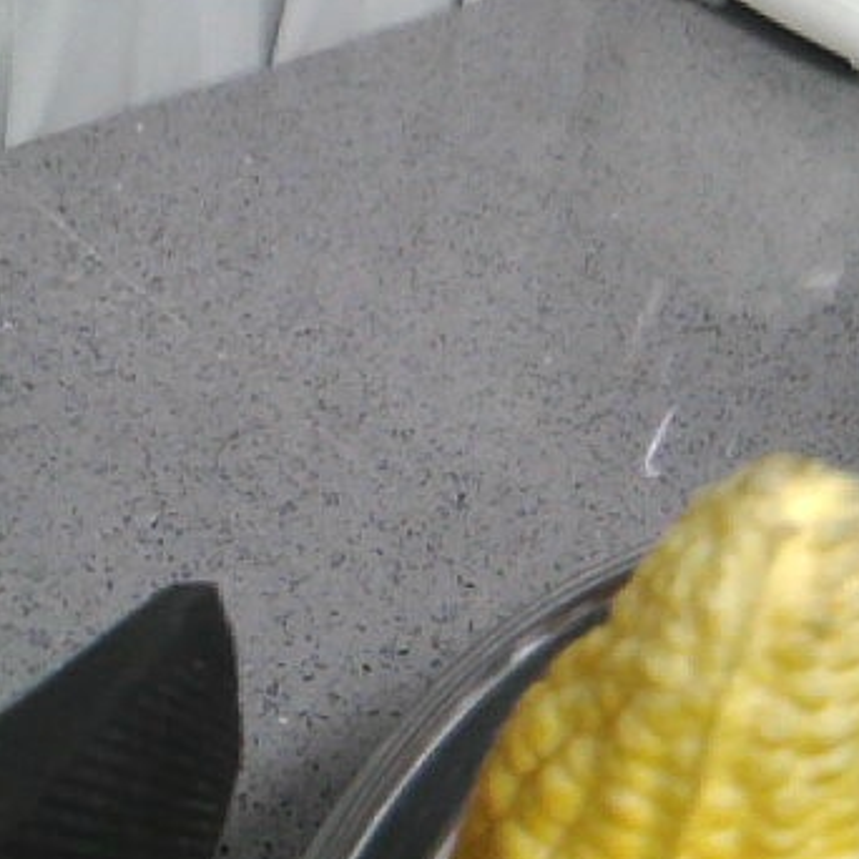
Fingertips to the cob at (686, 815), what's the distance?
2.5 cm
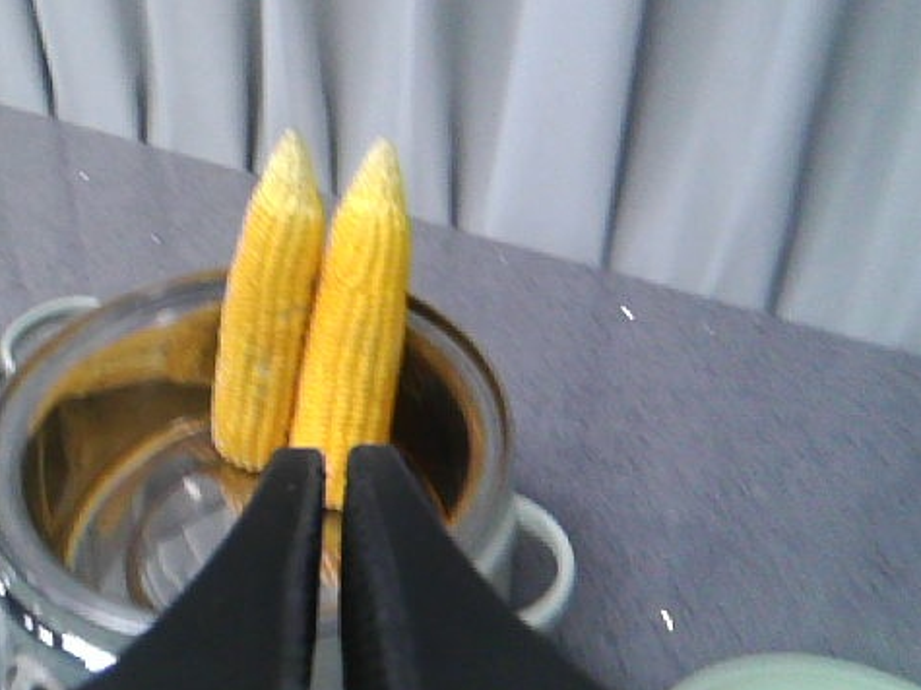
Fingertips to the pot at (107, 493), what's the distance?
39.8 cm
